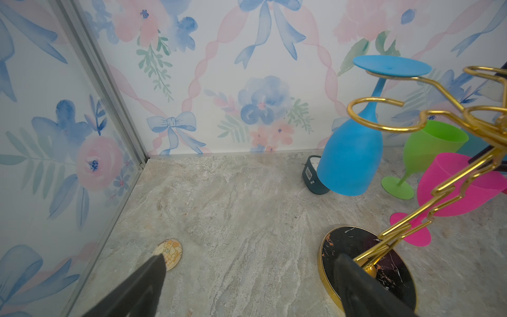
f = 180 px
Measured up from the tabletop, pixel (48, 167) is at 5.8 in.
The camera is 14.3 in above the tabletop.
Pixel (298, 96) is 6.2 in above the tabletop.
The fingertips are 10.4 in off the tabletop.
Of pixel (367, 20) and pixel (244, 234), pixel (367, 20) is higher.
